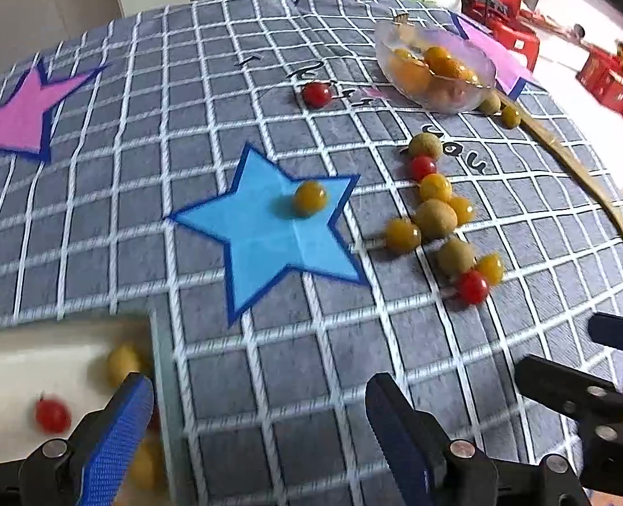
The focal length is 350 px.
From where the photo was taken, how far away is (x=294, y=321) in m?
0.193

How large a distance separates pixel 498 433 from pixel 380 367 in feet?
0.294

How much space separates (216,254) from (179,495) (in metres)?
0.138

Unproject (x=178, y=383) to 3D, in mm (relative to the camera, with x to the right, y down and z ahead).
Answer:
(-70, 70, 168)

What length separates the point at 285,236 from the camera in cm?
21.9

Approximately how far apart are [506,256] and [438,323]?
0.084 meters

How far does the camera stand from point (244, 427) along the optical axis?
16.2 cm

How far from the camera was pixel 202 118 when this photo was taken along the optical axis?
26.7 cm

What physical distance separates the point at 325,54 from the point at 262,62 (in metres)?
0.067

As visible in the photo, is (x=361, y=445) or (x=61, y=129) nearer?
(x=361, y=445)

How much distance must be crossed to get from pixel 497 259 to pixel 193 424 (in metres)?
0.207

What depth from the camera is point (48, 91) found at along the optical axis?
0.289 meters

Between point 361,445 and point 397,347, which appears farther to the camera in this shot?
point 397,347

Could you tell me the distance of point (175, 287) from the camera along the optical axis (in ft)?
0.639

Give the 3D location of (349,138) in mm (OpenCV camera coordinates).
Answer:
(32, -91, 269)

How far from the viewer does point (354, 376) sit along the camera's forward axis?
7.14 inches

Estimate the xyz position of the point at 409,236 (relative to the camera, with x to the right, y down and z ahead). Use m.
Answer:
(0.060, -0.010, 0.208)

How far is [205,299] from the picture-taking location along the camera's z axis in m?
0.193

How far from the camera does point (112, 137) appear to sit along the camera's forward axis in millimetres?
250

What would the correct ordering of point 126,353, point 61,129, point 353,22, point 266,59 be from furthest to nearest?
point 353,22 > point 266,59 > point 61,129 > point 126,353

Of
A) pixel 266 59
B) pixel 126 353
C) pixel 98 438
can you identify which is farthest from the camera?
pixel 266 59

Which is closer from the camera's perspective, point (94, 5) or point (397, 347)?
point (397, 347)

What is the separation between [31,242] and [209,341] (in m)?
0.160
